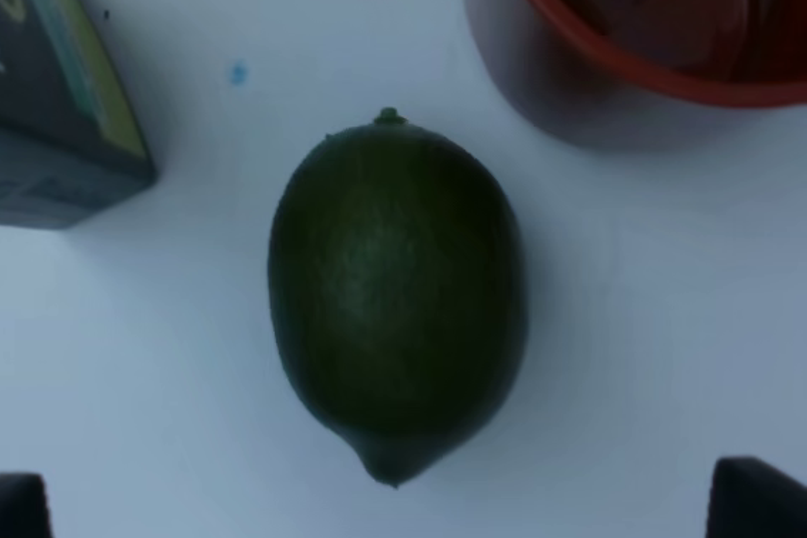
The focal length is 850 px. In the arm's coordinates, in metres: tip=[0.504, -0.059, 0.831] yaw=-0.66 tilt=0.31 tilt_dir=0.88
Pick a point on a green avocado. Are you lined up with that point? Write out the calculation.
Green avocado: at (394, 295)
Where the gripper would land: (370, 416)
Error right in the picture ~ 0.005 m
Error up in the picture ~ 0.026 m
Picture right, in the arm's axes = (cos(yaw), sin(yaw)) = (cos(-0.66), sin(-0.66)) = (0.790, -0.613)
Picture up, in the arm's axes = (-sin(yaw), cos(yaw)) = (0.613, 0.790)
Move = error right * picture right + error up * picture up = 0.005 * (0.790, -0.613) + 0.026 * (0.613, 0.790) = (0.020, 0.017) m
Target = tip + move = (0.504, -0.059) + (0.020, 0.017) = (0.524, -0.042) m
Distance to move = sqrt(0.020**2 + 0.017**2) = 0.026 m
Lined up (within 0.02 m)? 0.026 >= 0.02, so no
